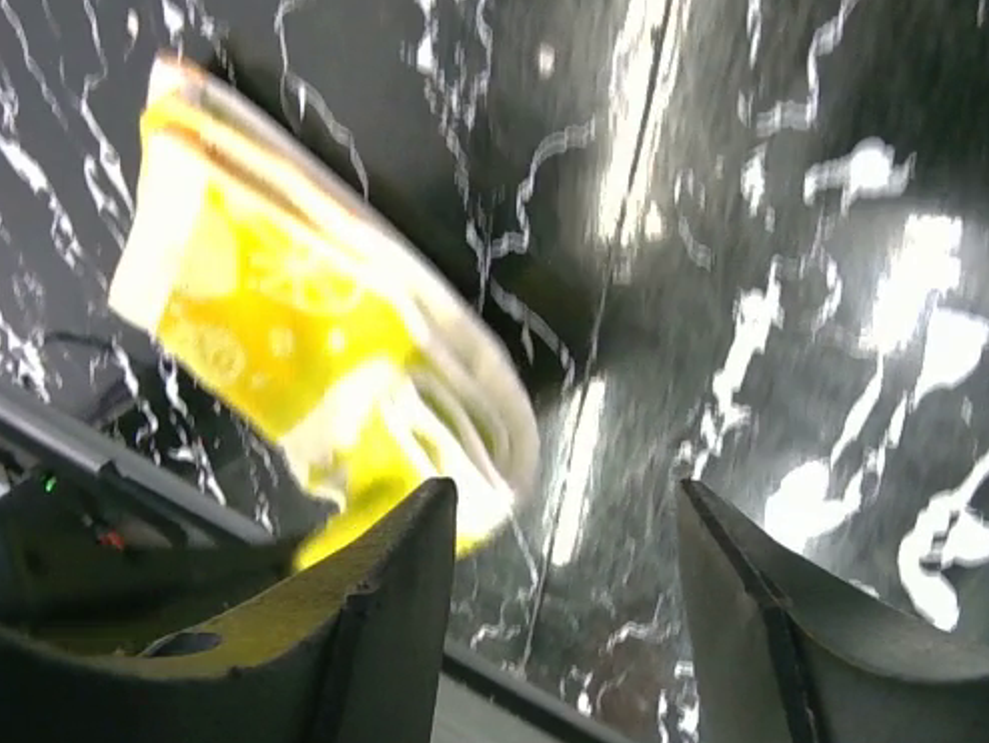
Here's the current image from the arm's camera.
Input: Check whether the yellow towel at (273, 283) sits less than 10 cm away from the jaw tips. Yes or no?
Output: No
